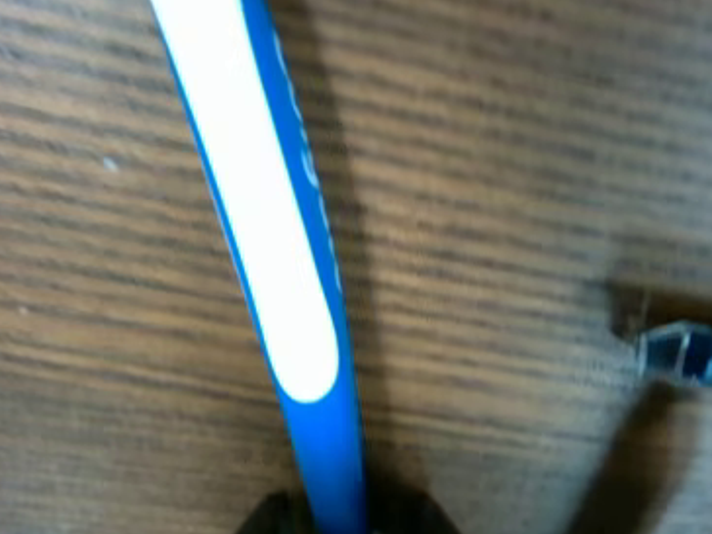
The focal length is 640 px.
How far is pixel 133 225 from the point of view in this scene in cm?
7.6

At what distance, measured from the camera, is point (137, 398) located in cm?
8.7

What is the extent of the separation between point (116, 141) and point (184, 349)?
2.8 cm

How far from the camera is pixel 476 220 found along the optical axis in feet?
0.248

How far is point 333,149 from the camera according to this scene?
71mm

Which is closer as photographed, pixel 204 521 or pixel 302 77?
pixel 302 77

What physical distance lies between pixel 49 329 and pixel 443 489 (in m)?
0.060

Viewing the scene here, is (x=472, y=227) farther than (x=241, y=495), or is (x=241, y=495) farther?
(x=241, y=495)

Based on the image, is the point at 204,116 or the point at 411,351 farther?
the point at 411,351

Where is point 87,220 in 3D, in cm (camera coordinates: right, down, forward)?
(-3.2, -0.5, 7.5)

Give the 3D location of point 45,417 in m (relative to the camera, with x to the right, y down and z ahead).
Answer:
(-0.044, 0.021, 0.089)

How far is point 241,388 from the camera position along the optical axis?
8.7 cm

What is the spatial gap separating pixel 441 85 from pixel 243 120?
22 millimetres

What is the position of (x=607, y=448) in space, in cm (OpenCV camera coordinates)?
(3.7, 2.7, 9.2)

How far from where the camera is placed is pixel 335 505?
8.1cm

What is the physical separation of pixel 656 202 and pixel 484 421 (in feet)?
0.123

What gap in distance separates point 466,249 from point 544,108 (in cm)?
1.8

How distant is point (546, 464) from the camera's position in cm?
9.4

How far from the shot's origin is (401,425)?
0.090 metres

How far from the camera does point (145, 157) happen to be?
72 millimetres
